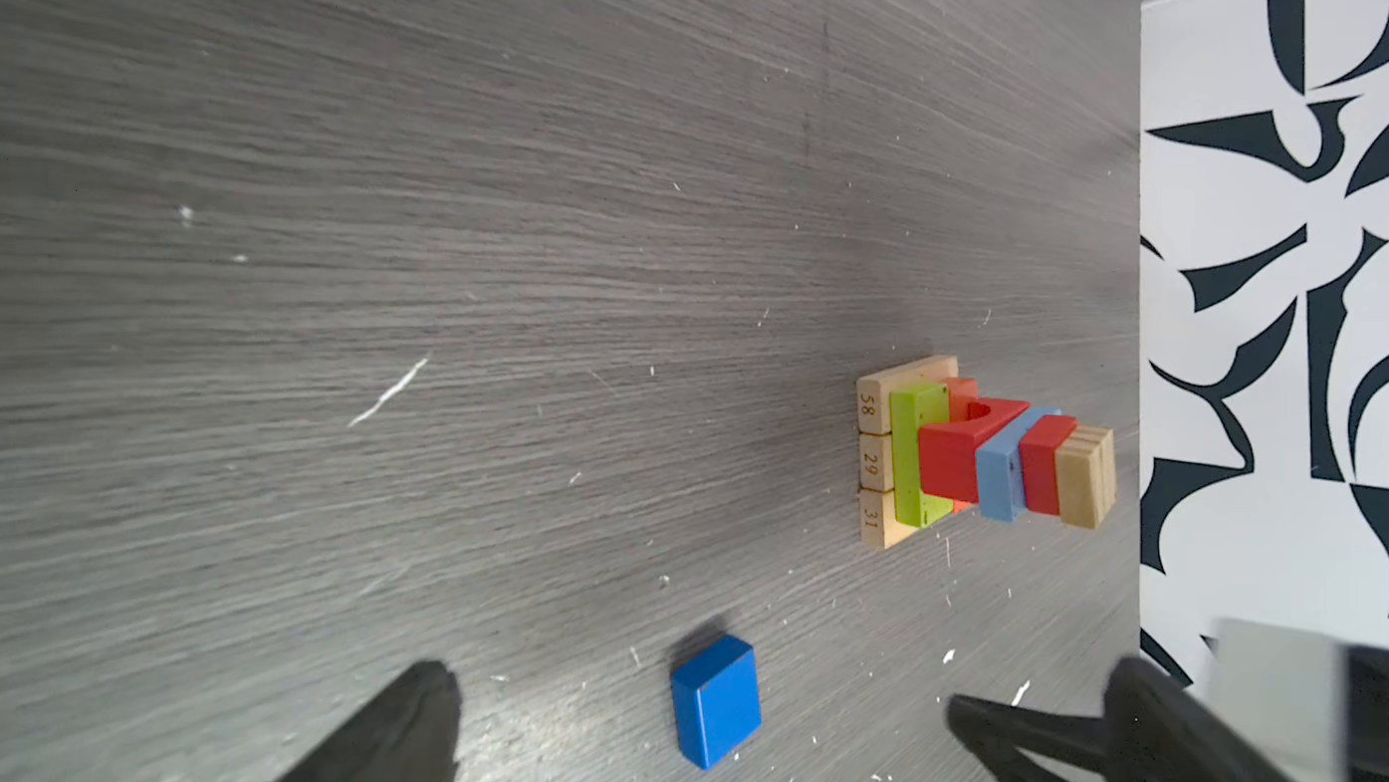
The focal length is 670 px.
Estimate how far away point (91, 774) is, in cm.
13.5
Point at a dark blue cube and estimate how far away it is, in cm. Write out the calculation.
Location: (719, 701)
Opposite edges: (674, 707), (759, 697)
Span in the image = √((759 − 674)² + (707 − 697)²) = 86 px
Physical span ≈ 3.2 cm
Distance from the camera = focal length × physical span / span in the image = 670 × 3.2 / 86 = 24.9 cm
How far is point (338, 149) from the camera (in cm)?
16.6
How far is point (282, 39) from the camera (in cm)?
15.8
